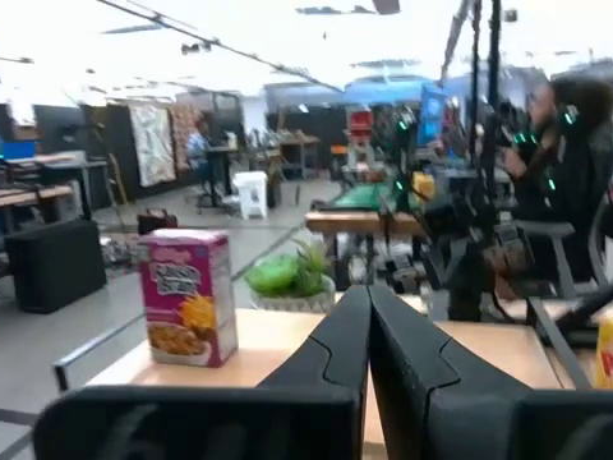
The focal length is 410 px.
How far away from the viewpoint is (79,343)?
2.49 meters

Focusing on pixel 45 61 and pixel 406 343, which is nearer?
pixel 406 343

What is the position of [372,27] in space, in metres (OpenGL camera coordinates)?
(0.732, 2.237, -4.535)

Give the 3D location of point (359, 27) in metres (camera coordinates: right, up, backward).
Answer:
(0.594, 2.248, -4.568)

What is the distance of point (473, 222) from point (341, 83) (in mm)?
4562

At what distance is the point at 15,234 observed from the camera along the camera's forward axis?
3.02 m

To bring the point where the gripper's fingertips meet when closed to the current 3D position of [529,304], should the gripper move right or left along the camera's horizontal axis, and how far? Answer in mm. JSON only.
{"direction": "right", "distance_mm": 218}

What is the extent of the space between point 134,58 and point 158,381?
5272mm

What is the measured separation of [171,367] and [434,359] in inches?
14.93

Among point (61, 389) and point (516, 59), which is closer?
point (61, 389)

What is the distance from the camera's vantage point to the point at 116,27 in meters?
4.77

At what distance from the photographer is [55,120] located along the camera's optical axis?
3.86 meters

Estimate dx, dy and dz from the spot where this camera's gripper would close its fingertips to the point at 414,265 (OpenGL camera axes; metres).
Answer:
(0.133, -0.029, -0.458)

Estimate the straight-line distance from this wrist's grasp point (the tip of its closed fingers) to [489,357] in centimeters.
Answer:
32.6

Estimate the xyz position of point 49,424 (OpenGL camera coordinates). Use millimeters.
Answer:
(-22, -17, -36)

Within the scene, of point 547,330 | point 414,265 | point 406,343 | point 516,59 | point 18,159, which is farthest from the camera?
point 516,59

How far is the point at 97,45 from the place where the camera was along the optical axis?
15.784 ft

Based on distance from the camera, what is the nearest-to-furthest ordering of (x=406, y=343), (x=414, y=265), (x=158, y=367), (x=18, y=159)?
(x=406, y=343) → (x=158, y=367) → (x=414, y=265) → (x=18, y=159)

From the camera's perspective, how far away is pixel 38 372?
2.20 m

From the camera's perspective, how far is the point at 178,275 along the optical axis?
1.239ft

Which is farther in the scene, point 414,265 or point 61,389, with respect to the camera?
point 414,265

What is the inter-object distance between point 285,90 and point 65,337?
11.435 feet

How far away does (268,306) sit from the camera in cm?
59.9

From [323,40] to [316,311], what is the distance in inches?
184.56

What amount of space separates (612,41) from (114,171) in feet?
17.12

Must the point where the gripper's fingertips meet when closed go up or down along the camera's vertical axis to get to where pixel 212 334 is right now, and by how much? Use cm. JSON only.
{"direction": "down", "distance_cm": 7.5}

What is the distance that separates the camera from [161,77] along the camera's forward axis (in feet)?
16.33
